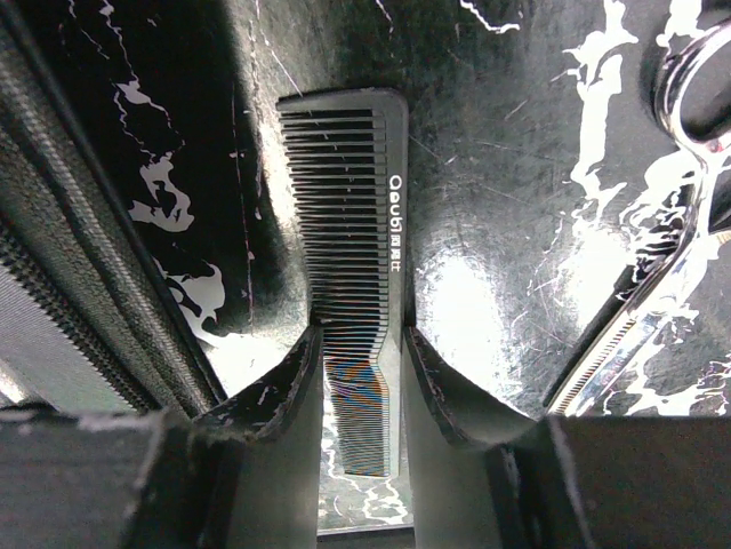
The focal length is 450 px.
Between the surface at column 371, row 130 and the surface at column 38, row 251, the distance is 7 cm.
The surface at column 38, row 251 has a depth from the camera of 7 cm.
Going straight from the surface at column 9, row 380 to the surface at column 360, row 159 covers 15 cm.
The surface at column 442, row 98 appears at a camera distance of 10 cm.
